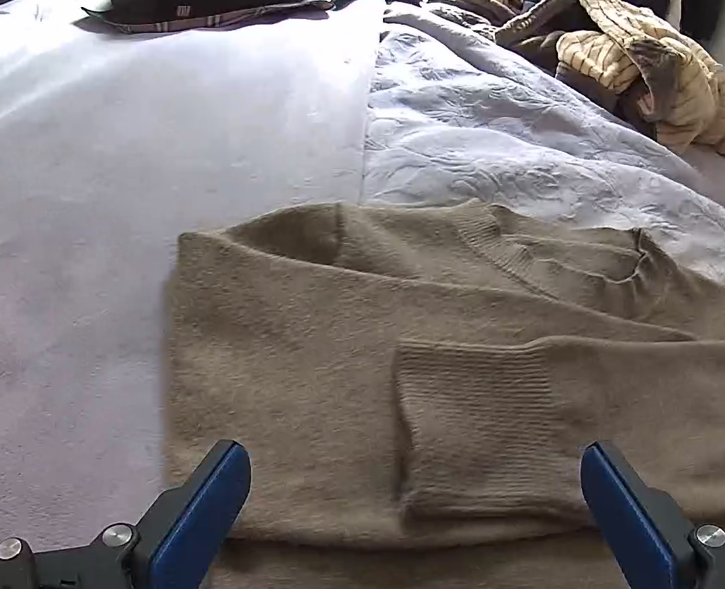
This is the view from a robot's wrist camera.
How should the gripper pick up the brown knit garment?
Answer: Pinch it gently by an edge and lift slowly so the knit doesn't stretch or bunch up.
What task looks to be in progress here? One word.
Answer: Folding
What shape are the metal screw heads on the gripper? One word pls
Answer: Round
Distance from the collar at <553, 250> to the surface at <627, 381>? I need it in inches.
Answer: 3.9 inches or so.
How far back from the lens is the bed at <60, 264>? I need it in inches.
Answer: Maybe 7.7 inches.
